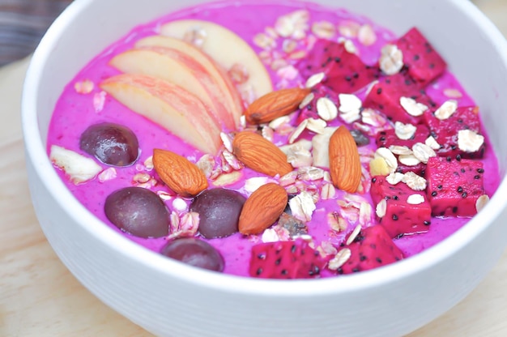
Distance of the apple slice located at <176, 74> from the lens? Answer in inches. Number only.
16.0
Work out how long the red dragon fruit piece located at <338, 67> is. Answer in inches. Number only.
1.0
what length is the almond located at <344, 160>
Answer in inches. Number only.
0.9
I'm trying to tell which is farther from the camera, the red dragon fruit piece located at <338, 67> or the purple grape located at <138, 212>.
red dragon fruit piece
